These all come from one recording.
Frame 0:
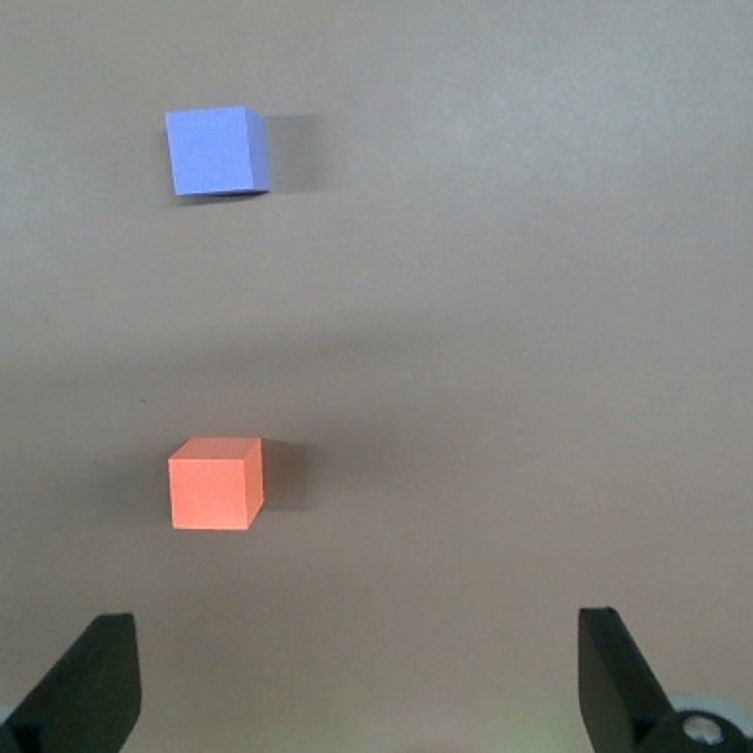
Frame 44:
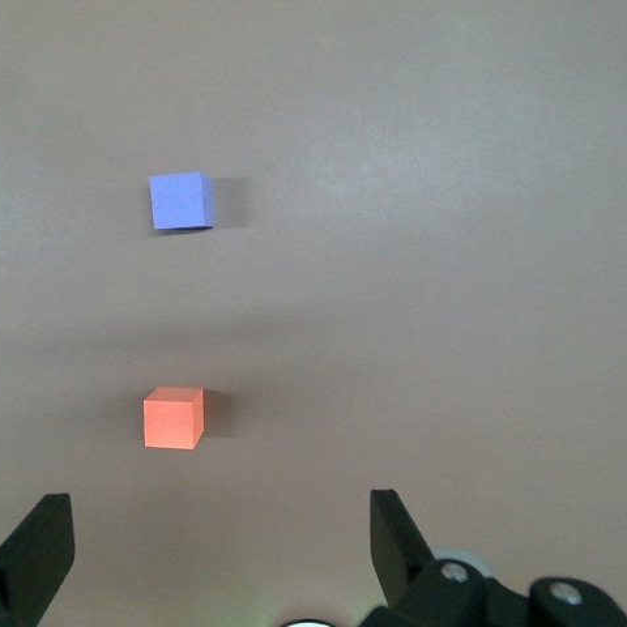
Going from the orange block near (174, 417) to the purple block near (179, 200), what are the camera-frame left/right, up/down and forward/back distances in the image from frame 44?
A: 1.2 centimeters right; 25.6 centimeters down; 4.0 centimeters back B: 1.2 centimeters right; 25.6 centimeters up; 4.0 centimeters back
B: 1.2 centimeters right; 25.6 centimeters up; 4.0 centimeters back

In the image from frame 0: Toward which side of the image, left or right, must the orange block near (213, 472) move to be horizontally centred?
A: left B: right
B: right

